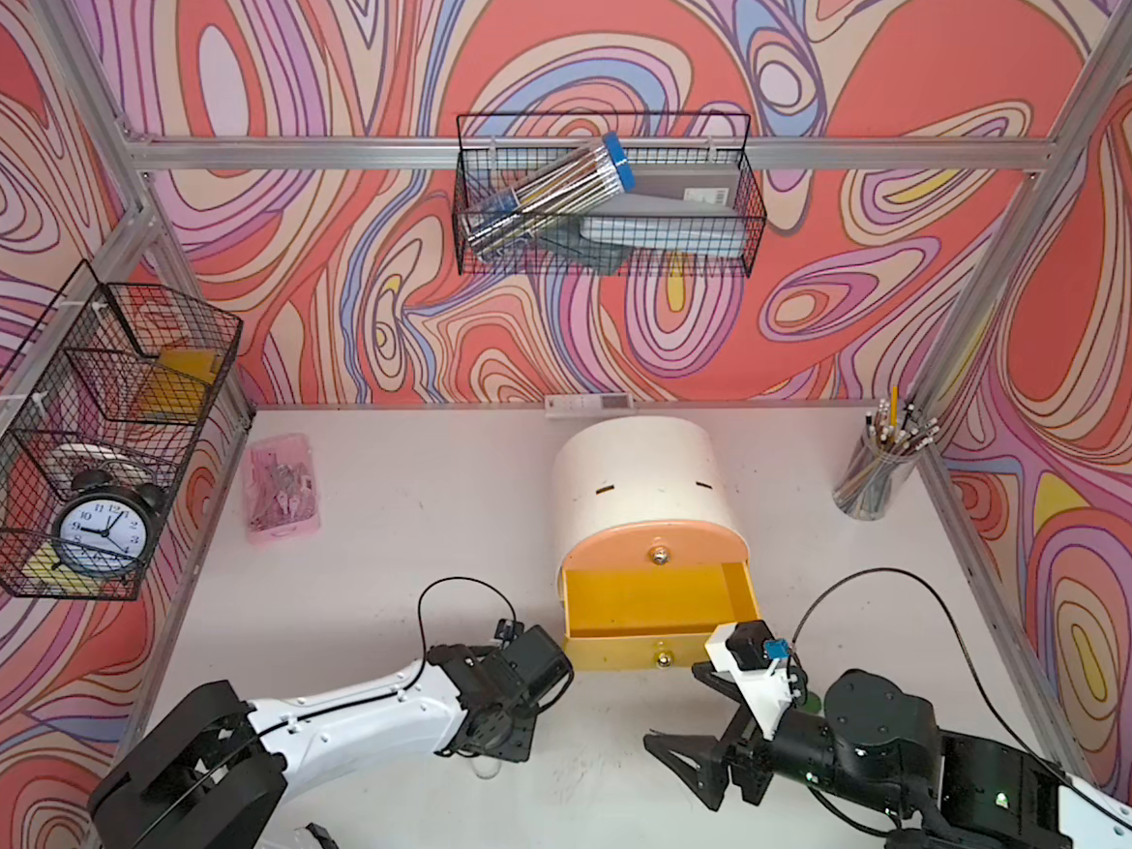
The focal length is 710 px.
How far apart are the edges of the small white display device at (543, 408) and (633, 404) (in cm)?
15.6
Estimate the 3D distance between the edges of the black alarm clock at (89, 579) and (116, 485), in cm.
9.1
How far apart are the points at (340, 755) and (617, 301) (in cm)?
81.4
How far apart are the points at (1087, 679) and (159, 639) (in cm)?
123.5
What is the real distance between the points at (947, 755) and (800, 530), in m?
0.590
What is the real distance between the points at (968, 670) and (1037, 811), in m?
0.101
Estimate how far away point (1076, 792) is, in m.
0.497
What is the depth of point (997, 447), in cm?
107.5
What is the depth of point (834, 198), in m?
0.995
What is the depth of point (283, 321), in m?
1.126
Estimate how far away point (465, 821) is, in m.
0.816
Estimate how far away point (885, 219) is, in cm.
101.1
